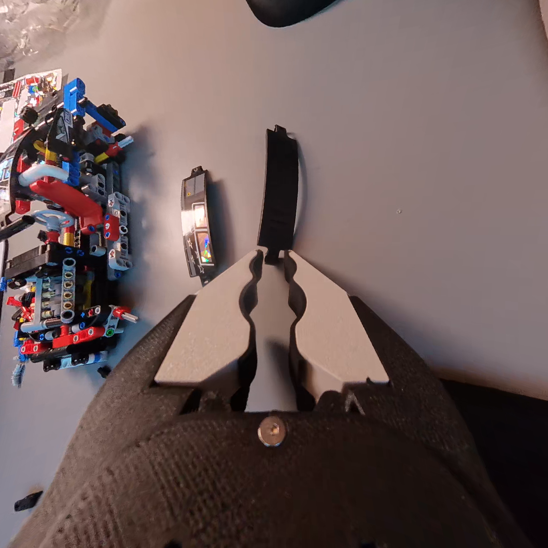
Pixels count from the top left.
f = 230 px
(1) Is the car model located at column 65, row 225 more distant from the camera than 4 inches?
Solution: yes
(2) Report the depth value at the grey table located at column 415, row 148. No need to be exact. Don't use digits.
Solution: six inches
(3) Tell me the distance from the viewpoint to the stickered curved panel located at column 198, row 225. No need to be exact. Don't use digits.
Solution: seven inches
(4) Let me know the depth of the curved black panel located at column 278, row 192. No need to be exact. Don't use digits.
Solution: six inches
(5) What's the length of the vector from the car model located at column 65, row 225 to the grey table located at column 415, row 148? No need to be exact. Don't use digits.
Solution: ten inches
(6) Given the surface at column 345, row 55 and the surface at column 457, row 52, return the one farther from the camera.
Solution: the surface at column 345, row 55
